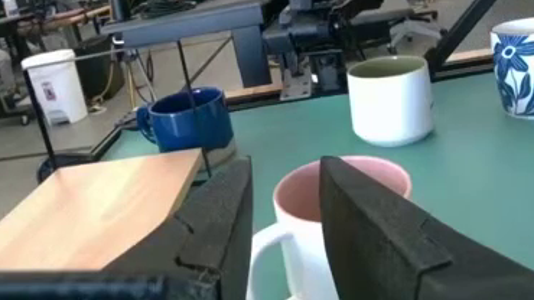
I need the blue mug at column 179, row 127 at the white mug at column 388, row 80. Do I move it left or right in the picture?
right
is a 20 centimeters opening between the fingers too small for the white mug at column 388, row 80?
no
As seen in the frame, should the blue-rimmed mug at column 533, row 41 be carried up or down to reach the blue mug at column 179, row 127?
down
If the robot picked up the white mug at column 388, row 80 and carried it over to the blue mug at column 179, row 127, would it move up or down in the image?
down
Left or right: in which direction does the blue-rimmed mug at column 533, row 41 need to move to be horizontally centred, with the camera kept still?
left
